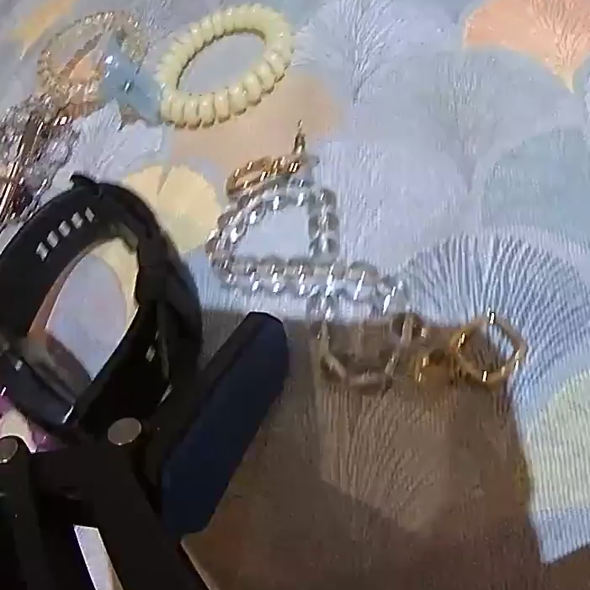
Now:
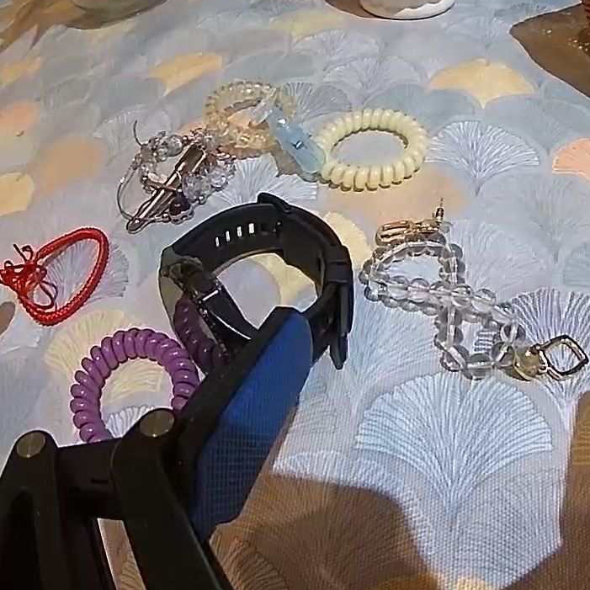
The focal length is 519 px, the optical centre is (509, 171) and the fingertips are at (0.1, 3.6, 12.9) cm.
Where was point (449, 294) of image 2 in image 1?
[314, 274]
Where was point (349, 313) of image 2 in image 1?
[185, 327]
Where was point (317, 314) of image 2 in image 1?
[134, 345]
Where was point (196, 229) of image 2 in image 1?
[13, 241]
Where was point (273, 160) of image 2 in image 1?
[118, 107]
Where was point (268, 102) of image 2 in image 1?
[105, 36]
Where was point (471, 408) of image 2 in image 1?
[366, 444]
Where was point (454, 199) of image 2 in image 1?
[324, 113]
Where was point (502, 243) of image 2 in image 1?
[394, 169]
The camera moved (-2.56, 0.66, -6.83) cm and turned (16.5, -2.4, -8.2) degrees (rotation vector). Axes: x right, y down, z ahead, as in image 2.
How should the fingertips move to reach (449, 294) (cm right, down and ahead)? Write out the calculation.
Same point in image 1: (314, 274)
Lens distortion: large, but it has little effect on this depth
Without the rotation = (314, 274) rotated by (-16.5, 2.4, 8.2) degrees = (296, 409)
Disparity in x = 296 − 449 = -153 px
Pixels from centre = 296 − 509 = -213 px
Depth = (focal length × move right − pixels from centre × move ahead) ÷ disparity = (519 × (-2.56) − (-213) × (-6.83)) ÷ (-153) = (-1328.64 − 1454.79) ÷ (-153) = -2783.43 ÷ (-153) = 18.2 cm
Right of the camera = (x − centre x) × depth ÷ focal length = (449 − 509) × 18.2 ÷ 519 = -2.1 cm
Down from the camera = (y − centre y) × depth ÷ focal length = (294 − 171) × 18.2 ÷ 519 = 4.3 cm
Offset = (right, down, depth) − fingertips = (-2.1, 4.3, 18.2) − (0.1, 3.6, 12.9) = (-2.2, 0.7, 5.3) cm
Between the fingers? no
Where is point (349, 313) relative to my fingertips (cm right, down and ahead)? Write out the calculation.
Same point in image 1: (185, 327)
Lens distortion: too large to triangulate
Depth ≈ 15.5 cm
Right of the camera ≈ -5.1 cm
Down from the camera ≈ 4.5 cm
Offset = (right, down, depth) − fingertips = (-5.1, 4.5, 15.5) − (0.1, 3.6, 12.9) = (-5.2, 0.9, 2.6) cm
Between the fingers? no
